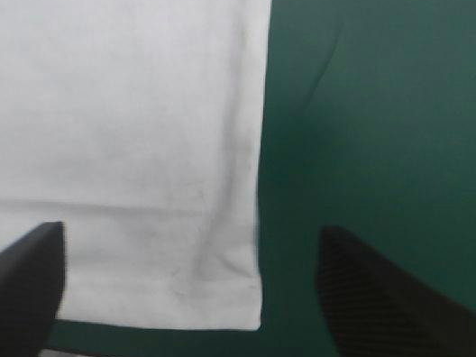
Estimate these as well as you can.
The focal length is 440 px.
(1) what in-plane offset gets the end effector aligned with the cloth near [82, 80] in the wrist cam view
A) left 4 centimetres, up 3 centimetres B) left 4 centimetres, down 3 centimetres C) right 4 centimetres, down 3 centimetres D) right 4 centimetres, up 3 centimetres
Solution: A)
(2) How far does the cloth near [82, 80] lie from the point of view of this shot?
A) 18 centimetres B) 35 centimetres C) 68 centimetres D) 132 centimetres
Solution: A)
